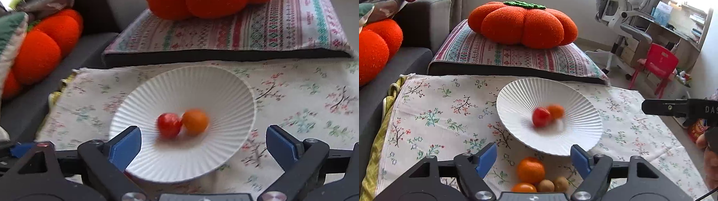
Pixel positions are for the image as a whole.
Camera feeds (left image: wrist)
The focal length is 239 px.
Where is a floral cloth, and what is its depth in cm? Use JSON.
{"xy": [349, 99], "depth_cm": 31.3}
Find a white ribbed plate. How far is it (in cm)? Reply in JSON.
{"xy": [206, 87], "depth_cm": 38.3}
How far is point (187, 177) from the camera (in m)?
0.25
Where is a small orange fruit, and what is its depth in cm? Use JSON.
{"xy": [195, 121], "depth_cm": 32.6}
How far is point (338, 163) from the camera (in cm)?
7.9
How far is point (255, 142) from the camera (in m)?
0.31
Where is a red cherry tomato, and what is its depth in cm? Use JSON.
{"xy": [168, 125], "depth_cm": 32.1}
